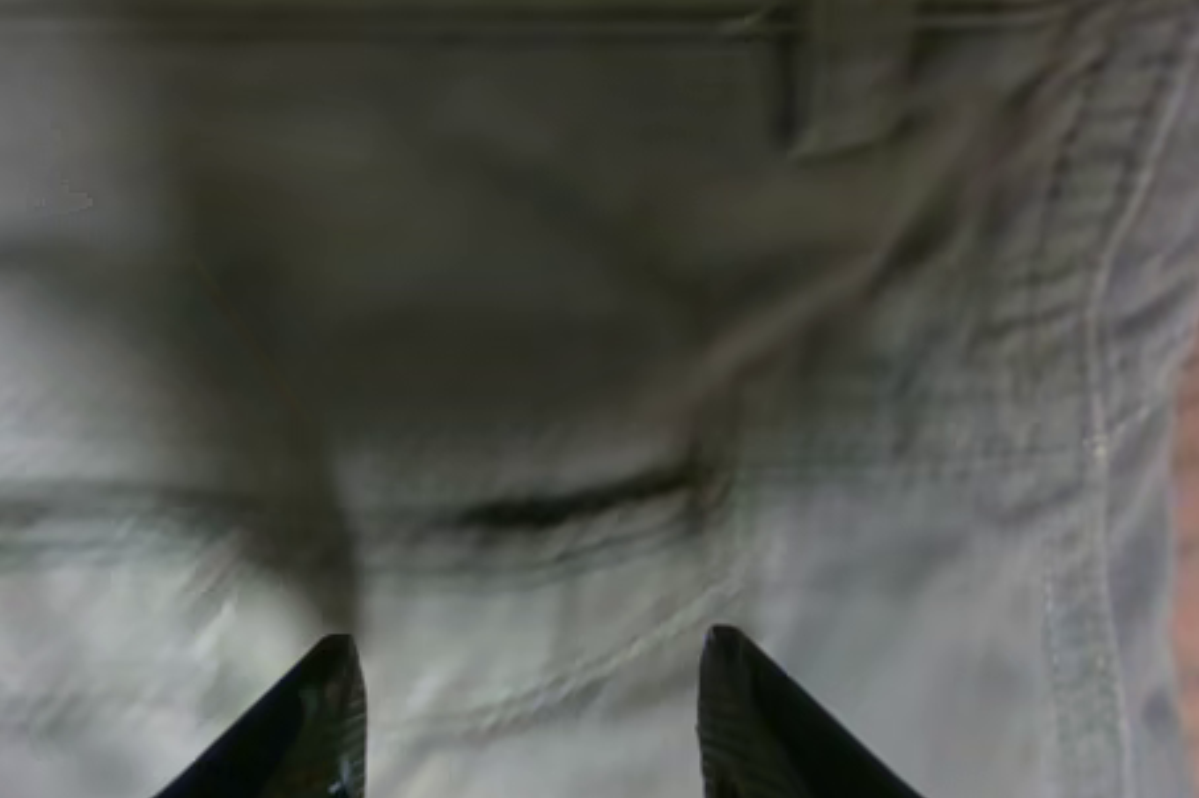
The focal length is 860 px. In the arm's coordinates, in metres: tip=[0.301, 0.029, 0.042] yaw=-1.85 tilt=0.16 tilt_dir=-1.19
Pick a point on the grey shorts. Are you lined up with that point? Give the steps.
Grey shorts: at (518, 294)
Going straight down, the gripper lands at: (486, 485)
Gap right in the picture: about 0.005 m
Gap up in the picture: about 0.034 m
Picture right, in the arm's axes = (cos(yaw), sin(yaw)) = (cos(-1.85), sin(-1.85)) = (-0.276, -0.961)
Picture up, in the arm's axes = (-sin(yaw), cos(yaw)) = (0.961, -0.276)
Move = gap right * picture right + gap up * picture up = 0.005 * (-0.276, -0.961) + 0.034 * (0.961, -0.276) = (0.031, -0.014) m
Target = tip + move = (0.301, 0.029) + (0.031, -0.014) = (0.332, 0.015) m
Length of the move = sqrt(0.031^2 + (-0.014)^2) = 0.034 m
Lined up (within 0.02 m)? 0.034 >= 0.02, so no
